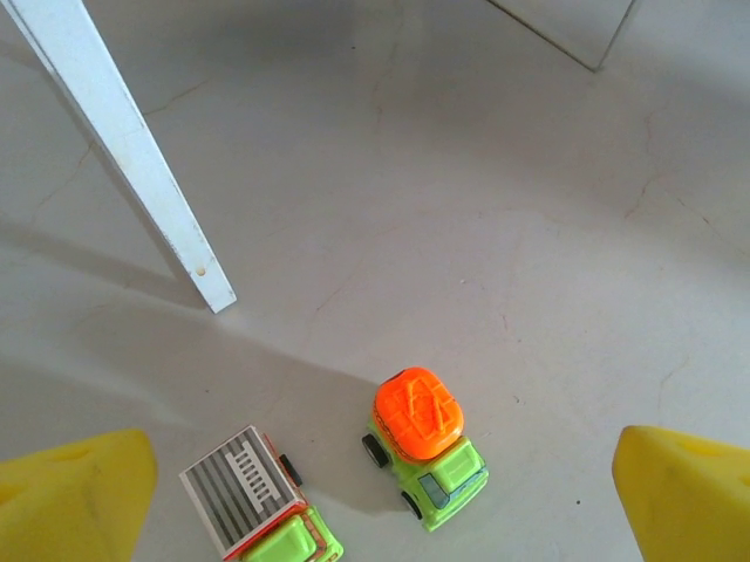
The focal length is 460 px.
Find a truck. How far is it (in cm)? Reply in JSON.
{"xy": [415, 424], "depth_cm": 14.9}
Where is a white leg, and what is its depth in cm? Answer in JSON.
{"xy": [59, 28], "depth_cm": 9.4}
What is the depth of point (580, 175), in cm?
25.6
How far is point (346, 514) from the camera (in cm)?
16.8
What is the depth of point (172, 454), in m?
0.175
